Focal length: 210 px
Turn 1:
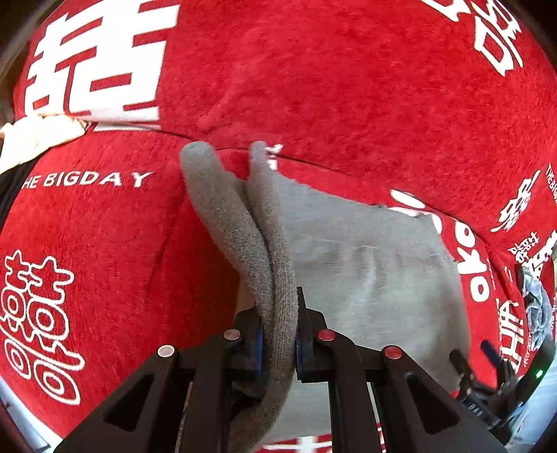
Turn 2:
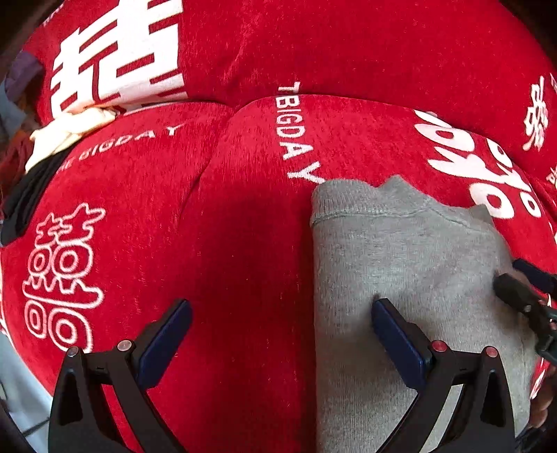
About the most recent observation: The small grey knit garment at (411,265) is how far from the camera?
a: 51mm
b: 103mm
b
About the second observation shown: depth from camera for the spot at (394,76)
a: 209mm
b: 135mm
a
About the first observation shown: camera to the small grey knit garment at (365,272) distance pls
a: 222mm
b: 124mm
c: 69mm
a
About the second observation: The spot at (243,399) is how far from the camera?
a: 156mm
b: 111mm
b
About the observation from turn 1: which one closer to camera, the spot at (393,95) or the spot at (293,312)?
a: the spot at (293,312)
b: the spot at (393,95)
a
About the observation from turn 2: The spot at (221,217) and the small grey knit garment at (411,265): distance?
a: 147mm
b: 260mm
a
